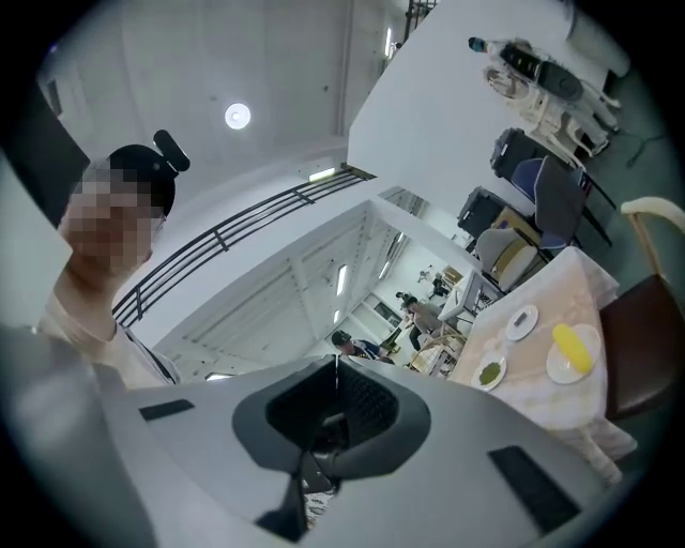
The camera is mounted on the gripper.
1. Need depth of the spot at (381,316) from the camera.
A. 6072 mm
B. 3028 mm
A
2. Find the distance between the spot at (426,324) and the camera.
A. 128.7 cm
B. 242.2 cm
B
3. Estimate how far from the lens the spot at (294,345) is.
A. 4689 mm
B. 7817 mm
A
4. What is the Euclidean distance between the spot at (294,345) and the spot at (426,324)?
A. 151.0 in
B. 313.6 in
A
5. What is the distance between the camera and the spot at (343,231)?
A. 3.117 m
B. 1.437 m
A
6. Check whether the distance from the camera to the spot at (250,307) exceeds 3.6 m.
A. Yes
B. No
B
